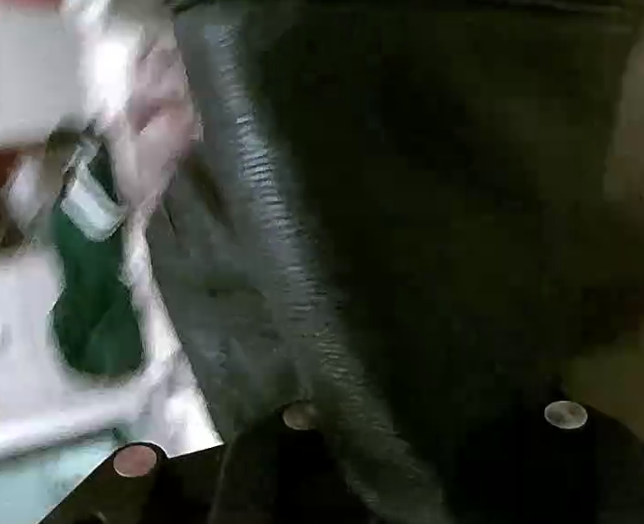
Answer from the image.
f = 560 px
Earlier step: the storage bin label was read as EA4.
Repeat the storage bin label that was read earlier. EA4
So how far away from us is the point at (399, 110) in this picture? Answer in a sentence. That's 0.064 m.
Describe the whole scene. A dark, slightly shiny, creased material fills most of the view, with black gripper parts bearing round metallic discs along the bottom. On the left, a blurry green item with a white band appears near pale, bright surfaces, with a patch of light teal in the lower corner.
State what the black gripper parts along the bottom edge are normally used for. They are normally used for grasping and holding objects.
How long would a straight line from the point at (399, 110) to pixel (393, 480) be? Tell me briefly. Around 0.052 m.
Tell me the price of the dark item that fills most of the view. The photo can't tell me what that item costs.
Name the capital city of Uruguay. Montevideo
